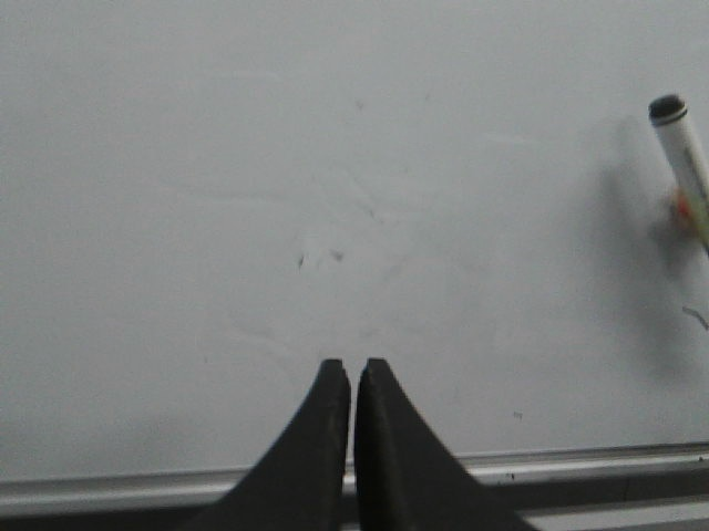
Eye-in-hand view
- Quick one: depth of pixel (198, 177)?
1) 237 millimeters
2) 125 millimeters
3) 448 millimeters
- 1)
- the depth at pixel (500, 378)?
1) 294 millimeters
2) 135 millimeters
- 1)
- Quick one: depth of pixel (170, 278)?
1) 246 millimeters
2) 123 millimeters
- 1)
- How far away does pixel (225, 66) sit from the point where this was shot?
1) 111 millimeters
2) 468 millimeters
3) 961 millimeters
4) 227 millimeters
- 4)
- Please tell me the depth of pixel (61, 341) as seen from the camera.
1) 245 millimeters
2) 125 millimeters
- 1)
